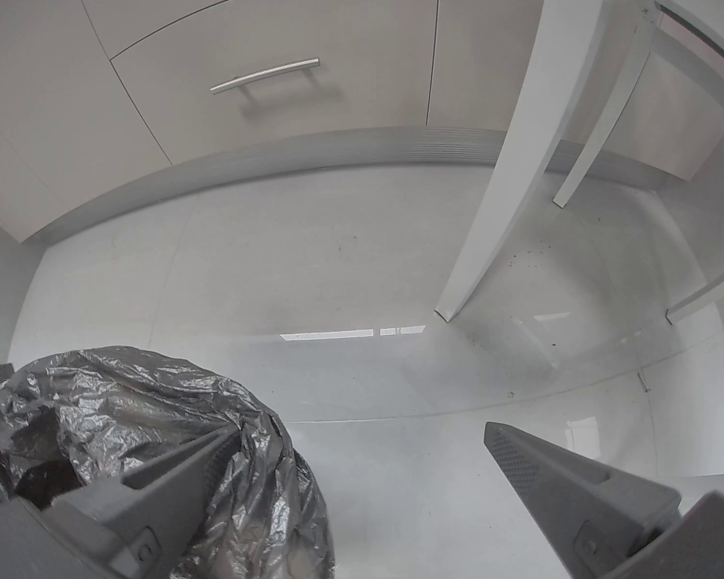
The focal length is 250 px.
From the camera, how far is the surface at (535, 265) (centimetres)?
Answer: 35.9 centimetres.
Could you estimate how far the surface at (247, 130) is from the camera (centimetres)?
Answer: 34.6 centimetres.
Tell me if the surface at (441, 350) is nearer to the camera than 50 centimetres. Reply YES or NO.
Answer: YES.
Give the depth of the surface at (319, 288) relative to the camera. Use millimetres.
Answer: 359 millimetres.
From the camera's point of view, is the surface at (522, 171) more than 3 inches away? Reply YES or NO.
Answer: YES.
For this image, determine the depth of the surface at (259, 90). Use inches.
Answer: 11.5 inches.
